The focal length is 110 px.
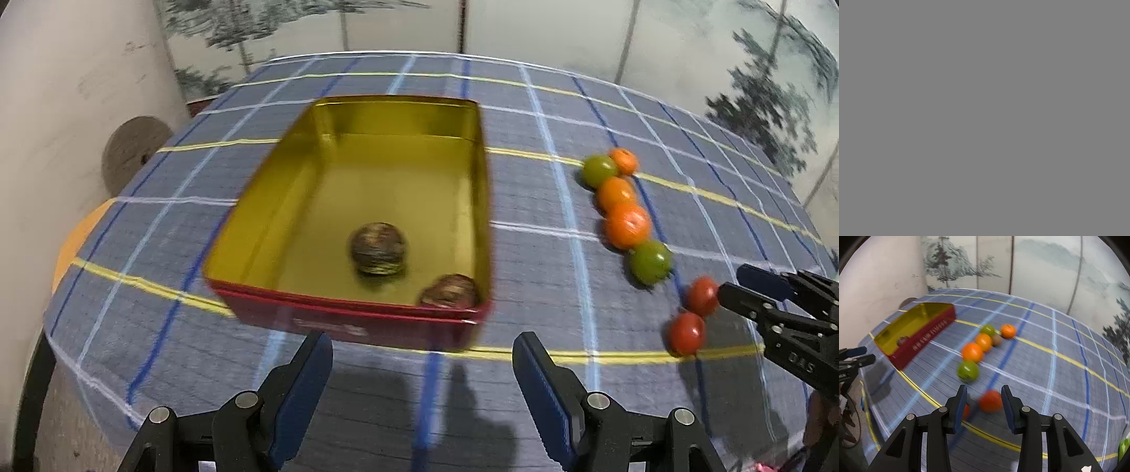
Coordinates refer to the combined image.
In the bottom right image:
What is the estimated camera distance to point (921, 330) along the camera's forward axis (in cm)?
21.8

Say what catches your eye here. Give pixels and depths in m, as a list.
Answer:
- red fruit [991, 400]: 0.140 m
- table [1066, 381]: 0.181 m

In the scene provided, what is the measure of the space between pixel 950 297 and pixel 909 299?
1.372 metres

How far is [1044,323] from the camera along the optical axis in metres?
0.323

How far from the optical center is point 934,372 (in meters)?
0.201

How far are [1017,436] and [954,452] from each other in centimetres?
9.1

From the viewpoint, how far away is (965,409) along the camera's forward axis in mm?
135

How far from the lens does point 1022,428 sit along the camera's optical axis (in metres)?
0.063

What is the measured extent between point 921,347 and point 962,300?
1.069ft

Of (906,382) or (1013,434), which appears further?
(906,382)

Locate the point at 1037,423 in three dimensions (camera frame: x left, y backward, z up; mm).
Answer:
(-36, -59, -43)

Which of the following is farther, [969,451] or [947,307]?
[947,307]

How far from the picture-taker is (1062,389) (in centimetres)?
17.0

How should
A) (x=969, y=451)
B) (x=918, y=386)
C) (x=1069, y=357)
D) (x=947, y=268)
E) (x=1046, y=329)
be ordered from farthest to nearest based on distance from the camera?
(x=947, y=268) → (x=1046, y=329) → (x=1069, y=357) → (x=918, y=386) → (x=969, y=451)

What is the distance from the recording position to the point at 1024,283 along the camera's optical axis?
662 millimetres

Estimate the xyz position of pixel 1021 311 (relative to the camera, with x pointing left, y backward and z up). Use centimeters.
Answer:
(-14.3, -37.3, 17.9)

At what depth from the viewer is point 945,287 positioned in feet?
4.169

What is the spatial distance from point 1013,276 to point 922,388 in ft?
2.982
